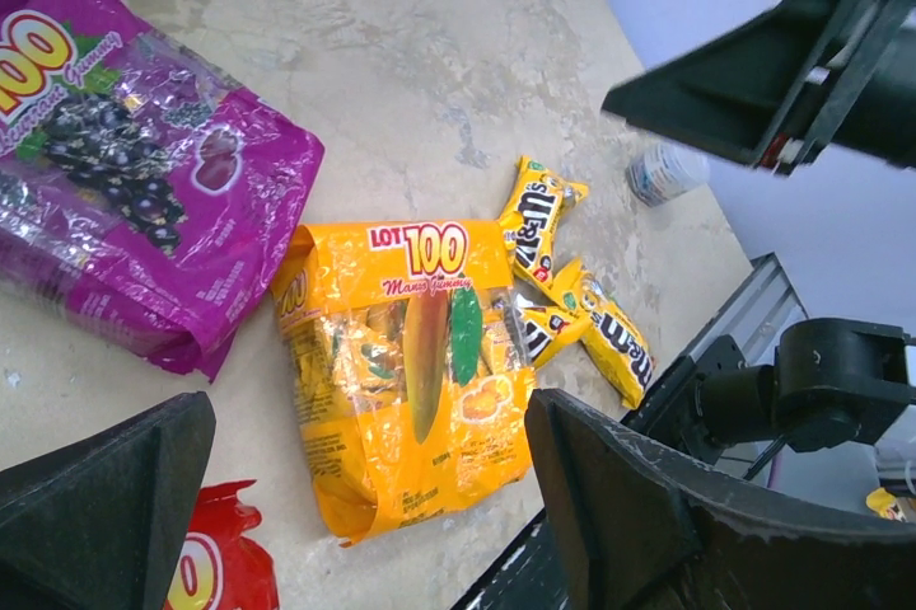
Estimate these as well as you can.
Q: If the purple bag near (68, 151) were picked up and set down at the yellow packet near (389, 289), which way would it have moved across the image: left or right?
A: right
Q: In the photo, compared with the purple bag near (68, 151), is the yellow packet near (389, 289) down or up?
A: down
